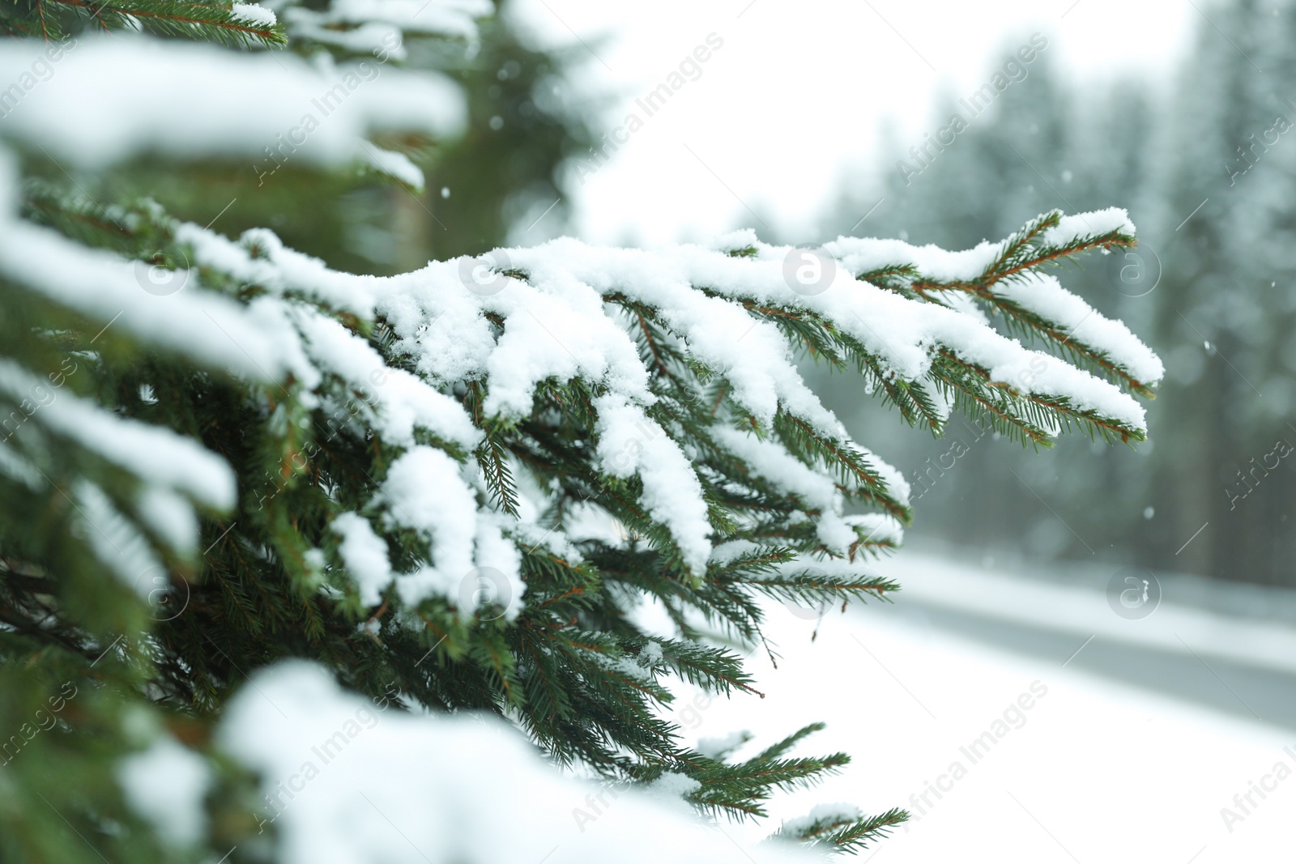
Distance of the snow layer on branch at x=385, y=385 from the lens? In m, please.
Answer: 0.536
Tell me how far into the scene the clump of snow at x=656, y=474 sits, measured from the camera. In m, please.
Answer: 0.601
